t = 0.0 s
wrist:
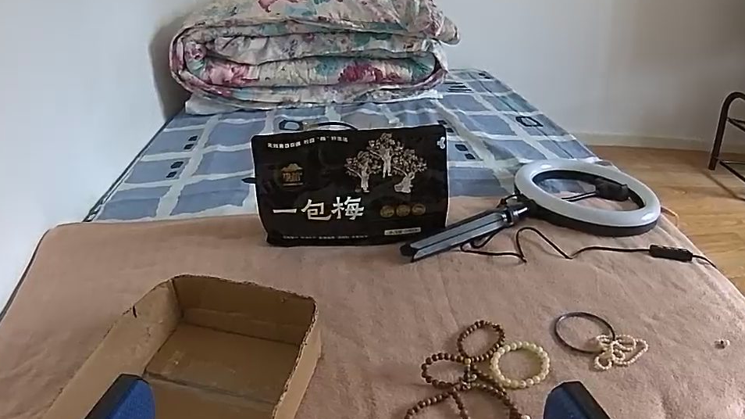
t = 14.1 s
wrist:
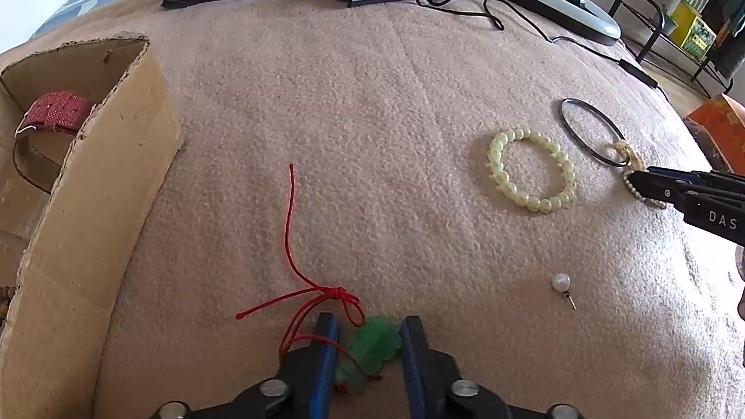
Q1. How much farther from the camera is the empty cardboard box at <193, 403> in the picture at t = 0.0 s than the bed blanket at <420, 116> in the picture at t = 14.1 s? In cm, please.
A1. 22.2 centimeters

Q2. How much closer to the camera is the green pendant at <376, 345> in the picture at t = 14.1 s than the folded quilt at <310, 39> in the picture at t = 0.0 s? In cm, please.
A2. 103.2 centimeters

